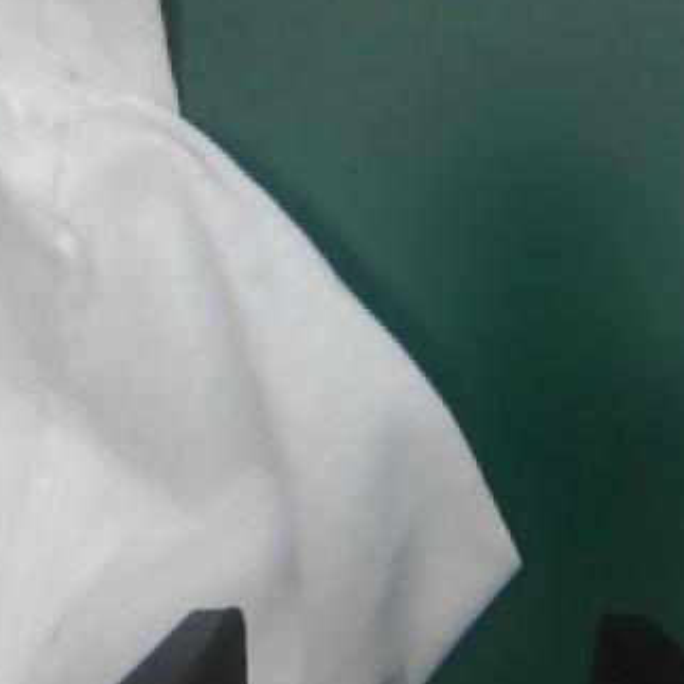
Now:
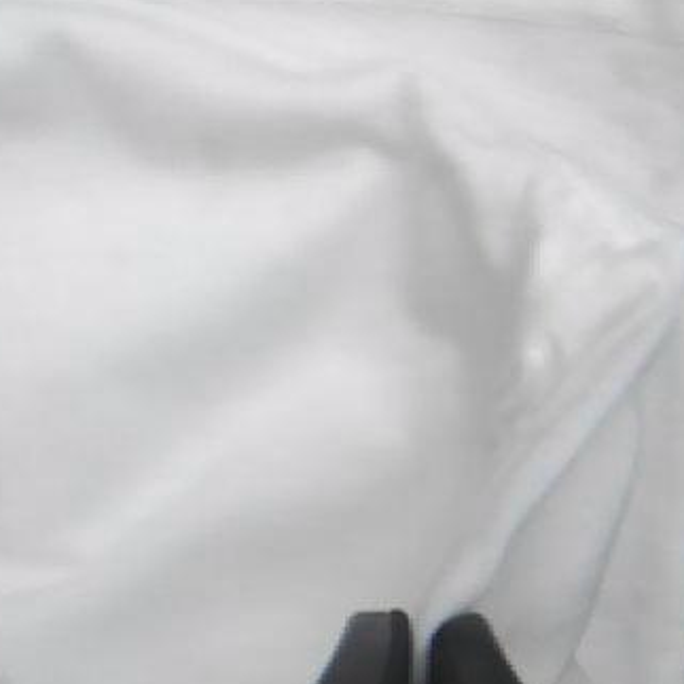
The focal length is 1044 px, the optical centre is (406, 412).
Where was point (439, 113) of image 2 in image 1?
out of view
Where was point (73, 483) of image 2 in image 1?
out of view
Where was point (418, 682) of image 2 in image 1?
on the gripper
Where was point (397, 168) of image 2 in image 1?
out of view
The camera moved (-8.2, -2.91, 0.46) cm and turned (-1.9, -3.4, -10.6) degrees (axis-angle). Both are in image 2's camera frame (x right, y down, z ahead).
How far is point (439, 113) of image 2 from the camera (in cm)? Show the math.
In image 1: out of view, so can't triangulate
Depth by eye ≈ 17.3 cm
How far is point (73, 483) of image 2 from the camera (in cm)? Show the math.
In image 1: out of view, so can't triangulate
Depth by eye ≈ 20.6 cm
